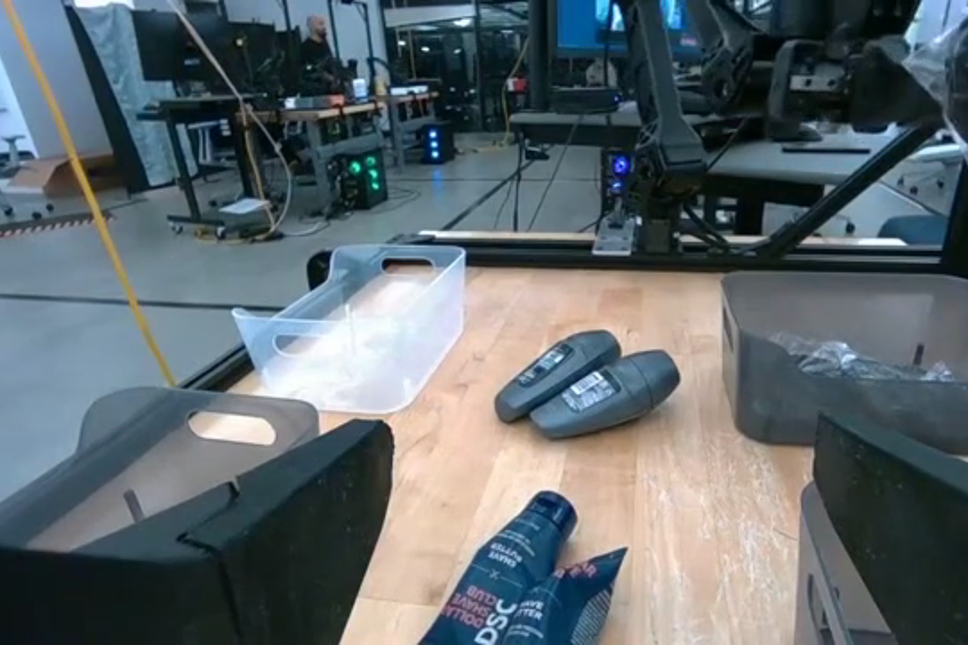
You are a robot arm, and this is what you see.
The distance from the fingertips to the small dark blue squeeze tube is 197 millimeters.
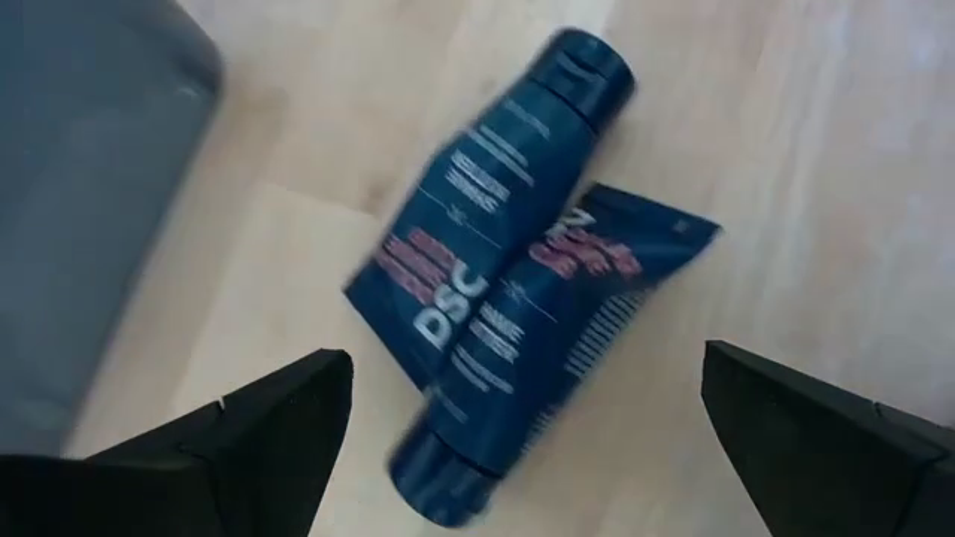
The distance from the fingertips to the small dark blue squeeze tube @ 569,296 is 18 millimeters.
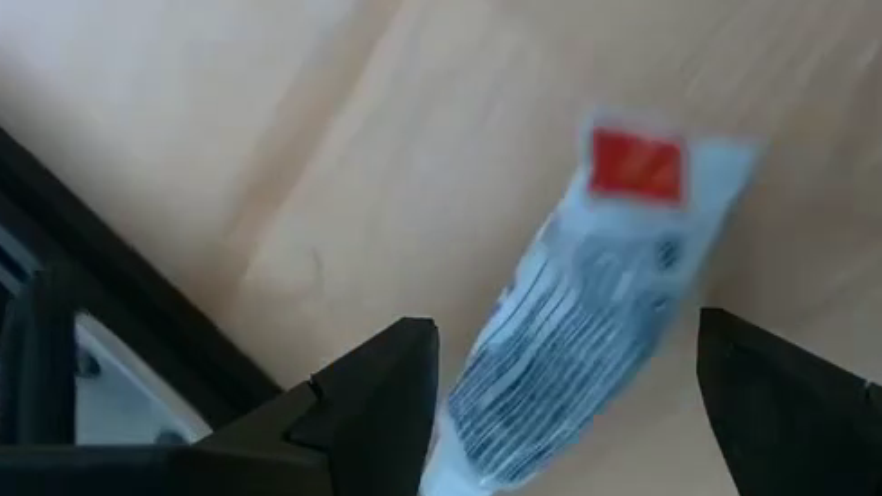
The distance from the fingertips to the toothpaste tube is 17 millimeters.
